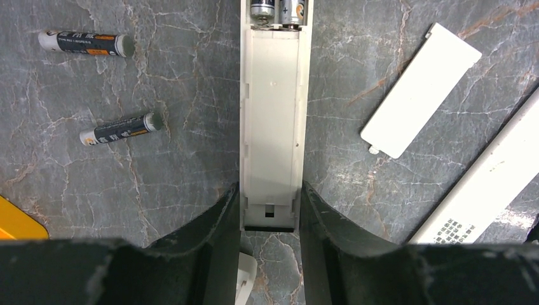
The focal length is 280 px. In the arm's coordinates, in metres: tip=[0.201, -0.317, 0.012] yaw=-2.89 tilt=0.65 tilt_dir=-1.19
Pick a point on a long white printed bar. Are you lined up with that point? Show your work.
Long white printed bar: at (448, 56)
Going straight down, the gripper lands at: (270, 187)
Gap right in the picture ≈ 0.083 m
Gap up in the picture ≈ 0.066 m
Picture right, in the arm's axes = (cos(yaw), sin(yaw)) = (cos(-2.89), sin(-2.89)) = (-0.969, -0.249)
Picture up, in the arm's axes = (-sin(yaw), cos(yaw)) = (0.249, -0.969)
Move = gap right · picture right + gap up · picture up = 0.083 · (-0.969, -0.249) + 0.066 · (0.249, -0.969) = (-0.064, -0.085) m
Goal = tip + move = (0.201, -0.317) + (-0.064, -0.085) = (0.137, -0.402) m
Length of the move = √((-0.064)² + (-0.085)²) = 0.106 m
Lined up (within 0.02 m)? 0.106 ≥ 0.02, so no
